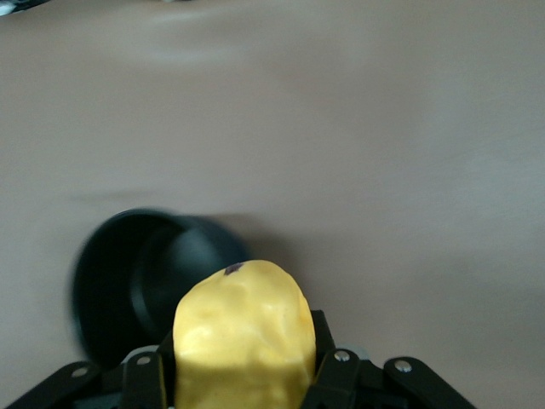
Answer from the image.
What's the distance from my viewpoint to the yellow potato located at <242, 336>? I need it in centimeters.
~12.1 cm
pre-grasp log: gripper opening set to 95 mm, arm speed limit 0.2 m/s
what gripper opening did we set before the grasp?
95 mm
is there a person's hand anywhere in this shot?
No, there's no hand in view.
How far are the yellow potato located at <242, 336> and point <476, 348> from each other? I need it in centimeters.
~26.7 cm
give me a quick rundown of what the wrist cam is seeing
A yellow, lumpy, potato-like object sits between the black gripper fingers at the bottom of the frame. Behind it a dark cup-like container lies on its side, out of focus, on a plain pale surface.
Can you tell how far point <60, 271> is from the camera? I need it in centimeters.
~42.2 cm
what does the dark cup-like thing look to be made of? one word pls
Plastic
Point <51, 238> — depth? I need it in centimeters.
~42.9 cm
